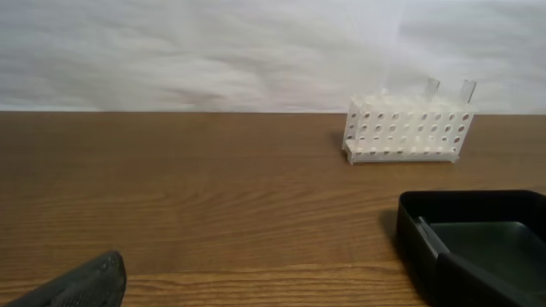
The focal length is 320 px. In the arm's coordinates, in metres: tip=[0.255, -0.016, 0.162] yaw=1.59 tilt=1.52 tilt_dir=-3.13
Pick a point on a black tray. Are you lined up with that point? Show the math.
Black tray: at (506, 228)
Where the gripper would land if lowered straight down: below the picture
Gap right in the picture ~ 0.273 m
Gap up in the picture ~ 0.216 m
Picture right, in the arm's axes = (cos(yaw), sin(yaw)) = (cos(1.59), sin(1.59)) = (-0.019, 1.000)
Picture up, in the arm's axes = (-sin(yaw), cos(yaw)) = (-1.000, -0.019)
Move = gap right * picture right + gap up * picture up = 0.273 * (-0.019, 1.000) + 0.216 * (-1.000, -0.019) = (-0.221, 0.269) m
New position = tip + move = (0.255, -0.016) + (-0.221, 0.269) = (0.034, 0.253) m
Length of the move = sqrt((-0.221)**2 + 0.269**2) = 0.348 m
Lined up (within 0.02 m)? 0.348 >= 0.02, so no
